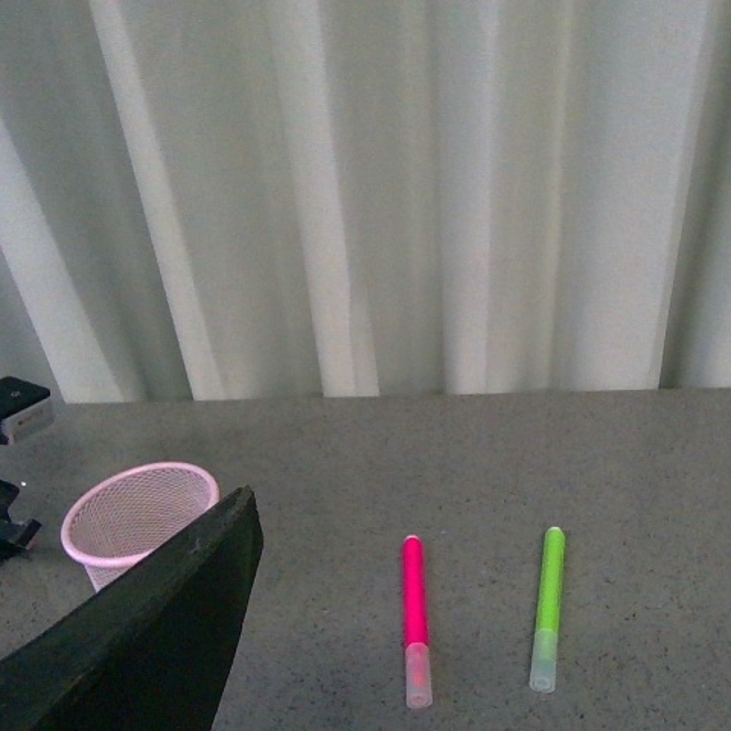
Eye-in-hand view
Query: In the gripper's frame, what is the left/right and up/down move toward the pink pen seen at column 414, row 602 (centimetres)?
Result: left by 3.3 centimetres / down by 28.0 centimetres
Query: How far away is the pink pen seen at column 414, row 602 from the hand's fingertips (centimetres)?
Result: 35.1 centimetres
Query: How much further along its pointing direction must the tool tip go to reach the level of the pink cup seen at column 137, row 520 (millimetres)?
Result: 229 millimetres
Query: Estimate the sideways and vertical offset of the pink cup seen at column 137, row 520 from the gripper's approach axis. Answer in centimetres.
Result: left by 22.2 centimetres / down by 22.3 centimetres
